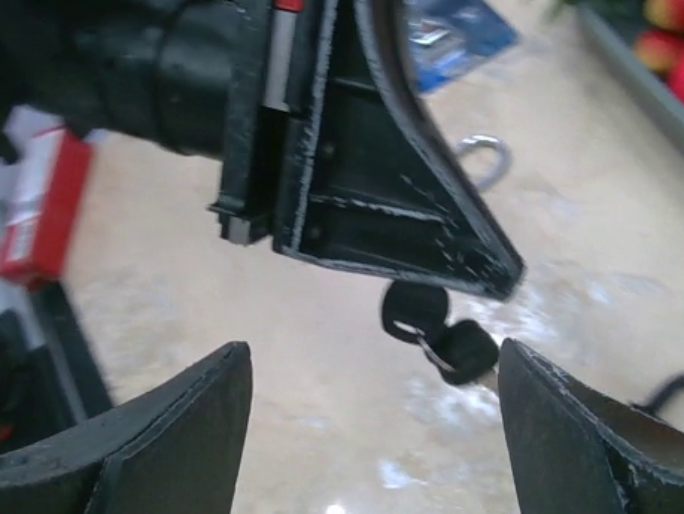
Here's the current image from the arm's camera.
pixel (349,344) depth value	41.3 cm
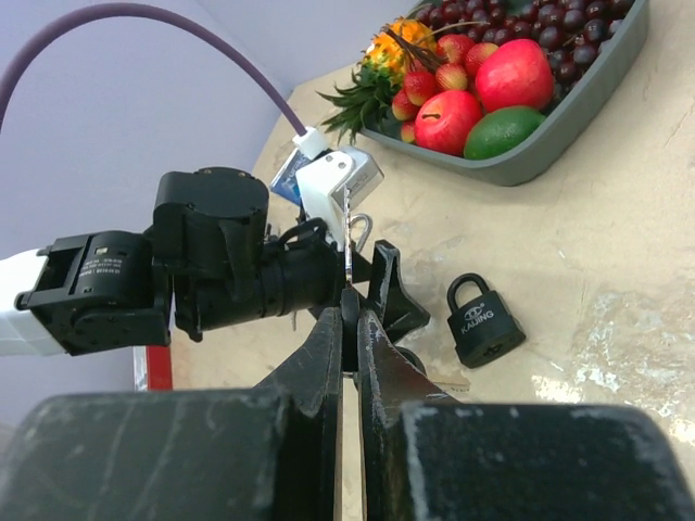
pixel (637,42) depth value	38.3 cm
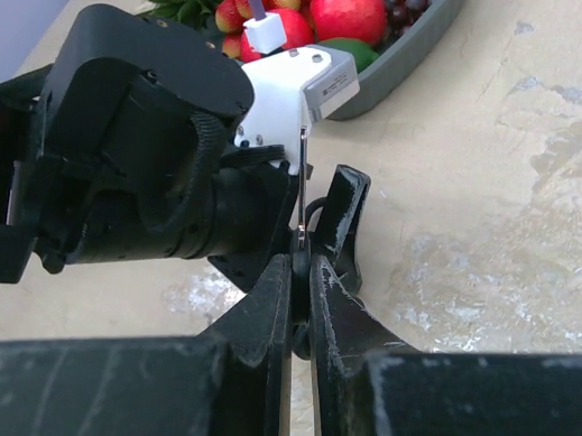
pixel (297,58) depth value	24.4 cm
